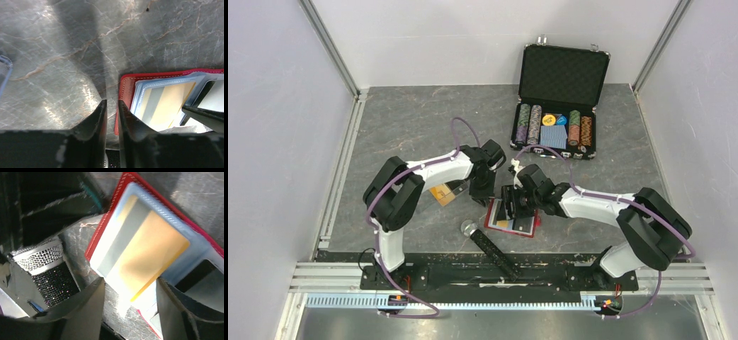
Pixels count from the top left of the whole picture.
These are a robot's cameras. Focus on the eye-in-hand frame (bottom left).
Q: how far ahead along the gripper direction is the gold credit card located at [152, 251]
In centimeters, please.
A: 1.0 cm
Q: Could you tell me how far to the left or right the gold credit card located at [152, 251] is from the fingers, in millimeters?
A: 17 mm right
